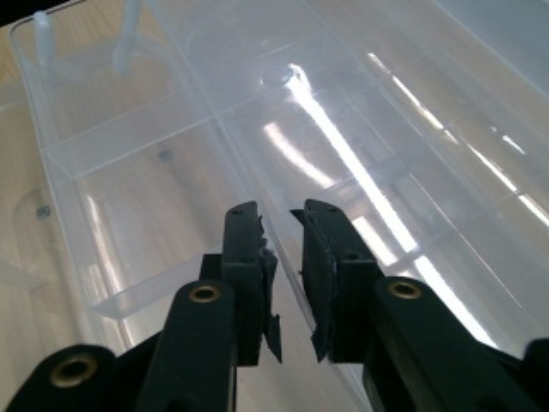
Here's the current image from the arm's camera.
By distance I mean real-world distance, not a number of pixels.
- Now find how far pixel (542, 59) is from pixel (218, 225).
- 13.7 in
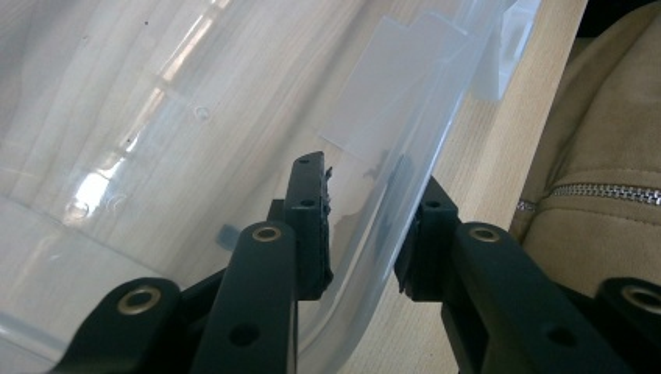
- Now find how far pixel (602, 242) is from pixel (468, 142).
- 3.1 in
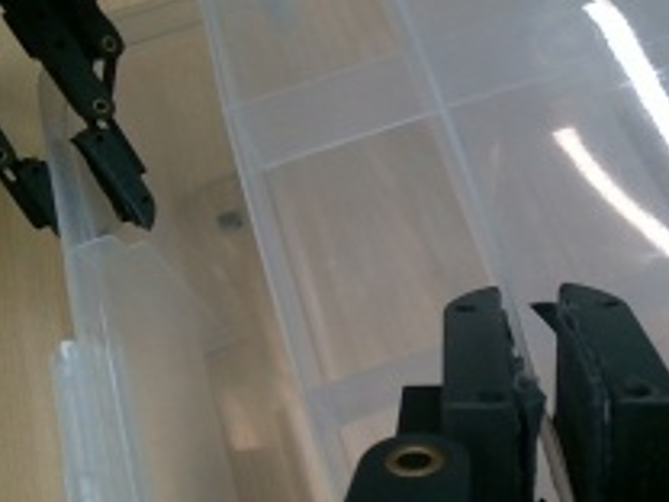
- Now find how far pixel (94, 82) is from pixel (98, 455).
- 5.4 in
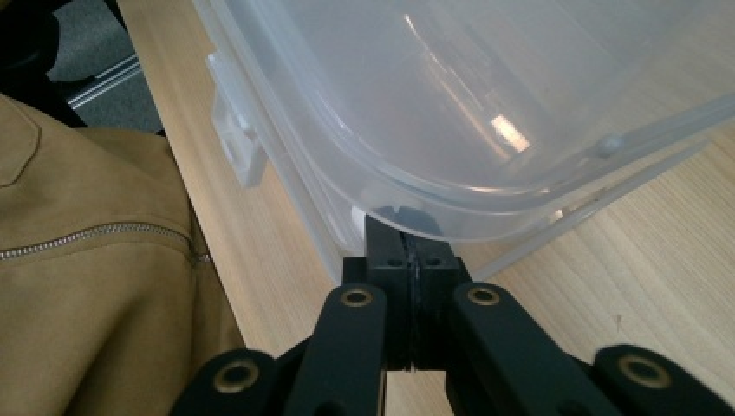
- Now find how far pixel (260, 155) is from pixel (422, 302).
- 6.6 in
